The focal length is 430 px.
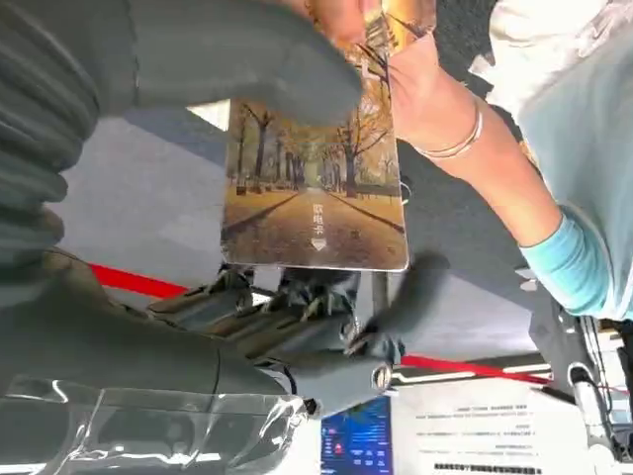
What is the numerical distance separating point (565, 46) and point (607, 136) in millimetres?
158

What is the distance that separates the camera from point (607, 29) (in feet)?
1.934

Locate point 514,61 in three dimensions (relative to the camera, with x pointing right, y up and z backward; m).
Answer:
(0.329, 0.291, -0.681)

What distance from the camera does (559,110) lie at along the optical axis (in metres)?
0.668

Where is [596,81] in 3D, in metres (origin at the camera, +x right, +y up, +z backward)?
(0.420, 0.234, -0.603)

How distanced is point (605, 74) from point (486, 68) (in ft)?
0.671

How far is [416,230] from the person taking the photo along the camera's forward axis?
2619mm

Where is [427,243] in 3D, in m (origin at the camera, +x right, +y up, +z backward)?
(0.751, -0.043, -2.826)

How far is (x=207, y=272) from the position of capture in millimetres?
3315

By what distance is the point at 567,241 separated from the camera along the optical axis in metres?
0.563

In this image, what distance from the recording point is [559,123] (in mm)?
668

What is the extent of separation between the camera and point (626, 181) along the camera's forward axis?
0.550 m

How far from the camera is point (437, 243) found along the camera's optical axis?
282.0 cm

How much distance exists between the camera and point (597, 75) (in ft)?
1.981

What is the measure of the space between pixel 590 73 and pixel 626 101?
2.98 inches
